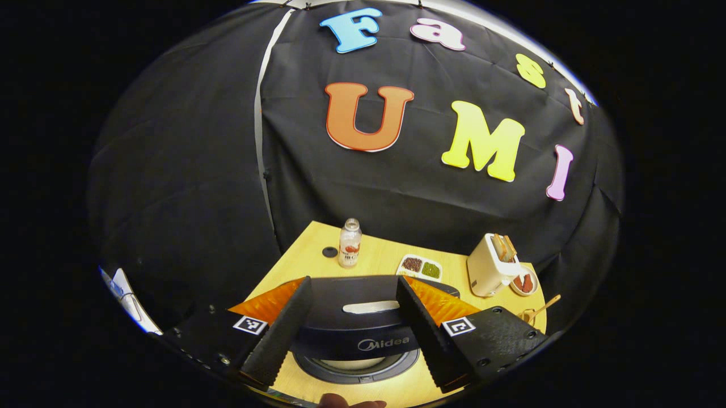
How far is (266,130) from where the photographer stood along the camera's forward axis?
0.618 meters

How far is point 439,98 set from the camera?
490 millimetres

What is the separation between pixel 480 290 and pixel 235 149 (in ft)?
3.422

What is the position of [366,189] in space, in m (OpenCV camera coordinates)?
(0.012, -0.074, 0.694)

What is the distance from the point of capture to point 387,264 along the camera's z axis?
566 mm

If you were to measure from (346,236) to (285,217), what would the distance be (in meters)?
0.528

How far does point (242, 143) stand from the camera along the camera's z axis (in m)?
0.562

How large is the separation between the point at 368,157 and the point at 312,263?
461 mm

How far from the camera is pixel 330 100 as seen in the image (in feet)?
1.805

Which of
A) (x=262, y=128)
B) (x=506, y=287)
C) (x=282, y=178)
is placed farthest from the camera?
(x=282, y=178)

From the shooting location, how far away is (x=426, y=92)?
488 mm

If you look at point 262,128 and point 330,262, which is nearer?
point 330,262

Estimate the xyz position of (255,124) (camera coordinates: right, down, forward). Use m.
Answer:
(-0.445, -0.381, 0.578)

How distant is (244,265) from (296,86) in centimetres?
97.8

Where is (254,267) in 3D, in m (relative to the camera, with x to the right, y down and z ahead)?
(-0.607, 0.384, 0.823)

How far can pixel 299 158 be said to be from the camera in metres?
0.668

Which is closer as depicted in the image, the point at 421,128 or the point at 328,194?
the point at 421,128

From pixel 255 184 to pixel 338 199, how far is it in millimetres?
390

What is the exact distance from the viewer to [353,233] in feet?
1.531

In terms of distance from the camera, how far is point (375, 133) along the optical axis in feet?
1.951

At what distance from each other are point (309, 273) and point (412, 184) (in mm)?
500

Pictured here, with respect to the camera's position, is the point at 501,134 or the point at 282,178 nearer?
the point at 501,134

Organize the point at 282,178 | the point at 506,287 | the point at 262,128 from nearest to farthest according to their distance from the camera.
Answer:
the point at 506,287
the point at 262,128
the point at 282,178
